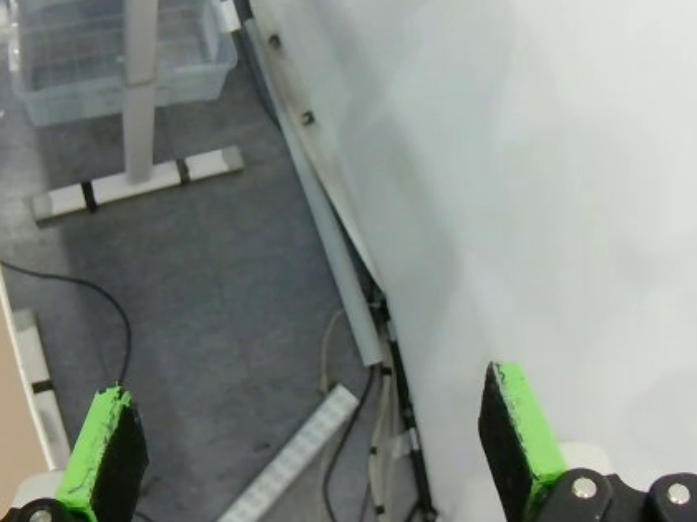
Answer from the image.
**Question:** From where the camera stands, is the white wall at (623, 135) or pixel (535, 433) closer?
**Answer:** pixel (535, 433)

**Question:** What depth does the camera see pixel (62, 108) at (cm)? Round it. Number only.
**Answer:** 125

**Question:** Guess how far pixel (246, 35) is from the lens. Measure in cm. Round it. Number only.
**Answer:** 154

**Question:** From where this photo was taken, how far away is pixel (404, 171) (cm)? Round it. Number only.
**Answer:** 114

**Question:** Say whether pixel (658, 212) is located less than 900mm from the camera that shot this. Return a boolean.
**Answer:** true

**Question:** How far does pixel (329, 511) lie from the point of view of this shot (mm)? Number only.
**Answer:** 1198

